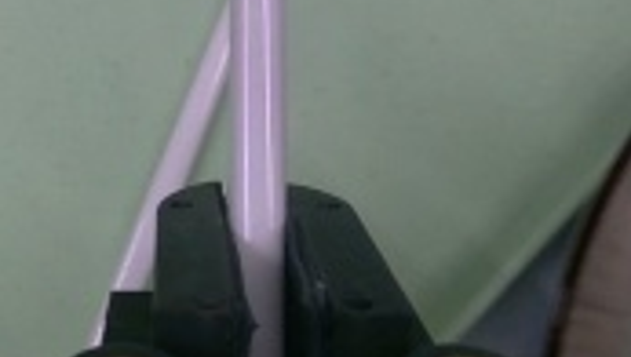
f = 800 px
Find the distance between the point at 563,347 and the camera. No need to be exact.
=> ~0.13 meters
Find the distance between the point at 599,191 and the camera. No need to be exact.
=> ~0.13 meters
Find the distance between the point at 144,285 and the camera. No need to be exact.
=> ~0.15 meters
